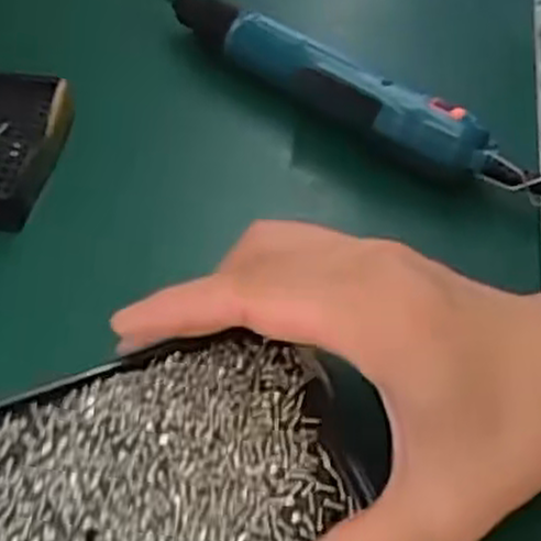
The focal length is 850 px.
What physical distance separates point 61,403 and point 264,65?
22.8cm

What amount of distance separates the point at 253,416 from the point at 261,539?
0.04 m

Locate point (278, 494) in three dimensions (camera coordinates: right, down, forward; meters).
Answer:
(0.003, 0.076, 0.300)

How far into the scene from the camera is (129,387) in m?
0.31

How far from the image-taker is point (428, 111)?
16.09 inches

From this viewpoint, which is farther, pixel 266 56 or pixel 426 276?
pixel 266 56

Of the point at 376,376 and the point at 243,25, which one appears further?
the point at 243,25

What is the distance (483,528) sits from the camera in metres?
0.28

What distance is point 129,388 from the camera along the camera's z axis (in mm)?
314

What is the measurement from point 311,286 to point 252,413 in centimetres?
6.4

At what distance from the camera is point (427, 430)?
0.891 feet

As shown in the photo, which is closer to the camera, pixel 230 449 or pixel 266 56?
pixel 230 449

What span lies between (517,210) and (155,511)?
0.24 metres

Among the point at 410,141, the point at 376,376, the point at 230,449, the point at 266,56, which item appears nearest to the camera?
the point at 376,376

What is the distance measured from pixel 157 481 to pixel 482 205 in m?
0.22

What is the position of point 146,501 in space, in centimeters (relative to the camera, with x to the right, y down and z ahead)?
(-4.2, 7.7, 29.4)

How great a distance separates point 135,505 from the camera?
29.3 cm

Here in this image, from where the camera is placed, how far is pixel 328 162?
434 mm

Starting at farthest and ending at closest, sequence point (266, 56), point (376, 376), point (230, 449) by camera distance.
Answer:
point (266, 56) > point (230, 449) > point (376, 376)

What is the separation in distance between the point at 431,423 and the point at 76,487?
0.394 feet

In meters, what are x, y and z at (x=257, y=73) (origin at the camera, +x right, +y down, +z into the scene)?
(-0.007, -0.109, 0.459)

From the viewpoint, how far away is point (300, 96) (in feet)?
1.45

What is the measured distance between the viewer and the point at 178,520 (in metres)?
0.29
